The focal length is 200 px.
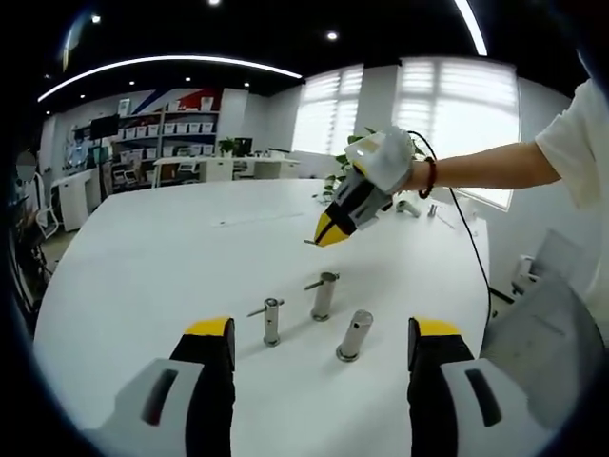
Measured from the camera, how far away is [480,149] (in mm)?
1581

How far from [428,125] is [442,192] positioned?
0.912 metres

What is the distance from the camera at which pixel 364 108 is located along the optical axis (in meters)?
2.652

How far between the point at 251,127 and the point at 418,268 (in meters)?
5.692

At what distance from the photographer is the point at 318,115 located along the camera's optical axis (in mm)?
3535

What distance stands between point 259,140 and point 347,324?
19.065ft

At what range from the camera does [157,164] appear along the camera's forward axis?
197.9cm

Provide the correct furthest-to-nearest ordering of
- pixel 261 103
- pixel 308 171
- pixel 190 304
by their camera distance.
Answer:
pixel 261 103, pixel 308 171, pixel 190 304

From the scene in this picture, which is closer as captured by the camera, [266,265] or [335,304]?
[335,304]

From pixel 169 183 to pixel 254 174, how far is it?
2.055 meters

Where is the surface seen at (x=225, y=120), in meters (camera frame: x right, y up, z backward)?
(-2.416, 2.913, -4.250)

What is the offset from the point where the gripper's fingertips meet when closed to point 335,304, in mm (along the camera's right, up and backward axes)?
(22, -45, -161)

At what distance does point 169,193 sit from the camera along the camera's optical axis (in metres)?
0.662

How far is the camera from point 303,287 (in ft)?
1.000

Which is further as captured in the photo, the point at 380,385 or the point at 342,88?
the point at 342,88

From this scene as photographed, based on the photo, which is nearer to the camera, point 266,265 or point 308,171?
point 266,265

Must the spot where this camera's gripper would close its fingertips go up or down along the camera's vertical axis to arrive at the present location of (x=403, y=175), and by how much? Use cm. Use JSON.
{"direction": "up", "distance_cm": 12.8}

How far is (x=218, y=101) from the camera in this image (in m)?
3.923

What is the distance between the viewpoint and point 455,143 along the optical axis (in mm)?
1812

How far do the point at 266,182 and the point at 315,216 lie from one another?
0.567 meters

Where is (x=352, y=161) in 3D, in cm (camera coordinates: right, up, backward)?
(4.2, 8.5, -22.8)

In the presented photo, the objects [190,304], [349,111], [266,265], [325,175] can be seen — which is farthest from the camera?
[325,175]

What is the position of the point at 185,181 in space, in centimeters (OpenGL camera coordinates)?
(-298.1, 114.2, -370.2)

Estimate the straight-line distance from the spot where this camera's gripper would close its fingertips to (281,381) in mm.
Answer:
103

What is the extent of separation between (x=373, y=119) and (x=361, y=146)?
9.705 feet

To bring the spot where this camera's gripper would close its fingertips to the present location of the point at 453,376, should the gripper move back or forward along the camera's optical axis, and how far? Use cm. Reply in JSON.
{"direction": "back", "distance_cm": 6.9}

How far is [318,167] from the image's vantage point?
3648mm
